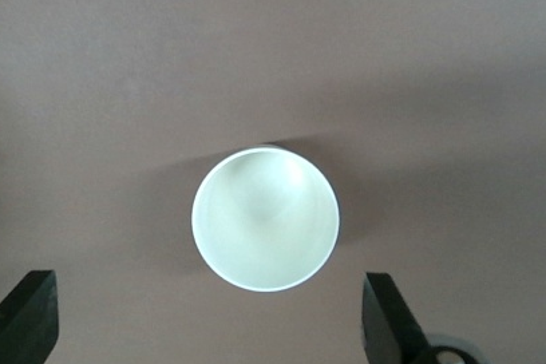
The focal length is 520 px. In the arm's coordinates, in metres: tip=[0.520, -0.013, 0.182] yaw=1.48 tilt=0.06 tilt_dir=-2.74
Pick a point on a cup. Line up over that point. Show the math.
Cup: at (266, 212)
Spot straight below the gripper: (235, 193)
Gap right in the picture ≈ 0.020 m
Gap up in the picture ≈ -0.014 m
Picture right, in the arm's axes = (cos(yaw), sin(yaw)) = (cos(1.48), sin(1.48)) = (0.091, 0.996)
Picture up, in the arm's axes = (-sin(yaw), cos(yaw)) = (-0.996, 0.091)
Move = gap right × picture right + gap up × picture up = 0.020 × (0.091, 0.996) + (-0.014) × (-0.996, 0.091) = (0.016, 0.019) m
Target = tip + move = (0.520, -0.013) + (0.016, 0.019) = (0.536, 0.006) m
Length of the move = √(0.016² + 0.019²) = 0.025 m
Lined up before moving (within 0.02 m)? 0.025 ≥ 0.02, so no
